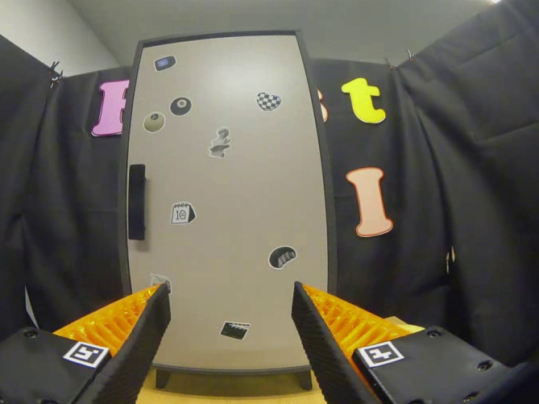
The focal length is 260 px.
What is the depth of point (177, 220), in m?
0.428
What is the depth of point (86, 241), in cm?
87.7
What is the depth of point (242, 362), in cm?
37.6
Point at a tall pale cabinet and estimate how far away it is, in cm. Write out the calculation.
Location: (230, 207)
Endpoints: (126, 205), (327, 201)
Span in pixels = √((327 - 126)² + (205 - 201)²) = 201 px
Physical span ≈ 34.0 cm
Distance from the camera = focal length × physical span / span in pixels = 260 × 34.0 / 201 = 44.0 cm
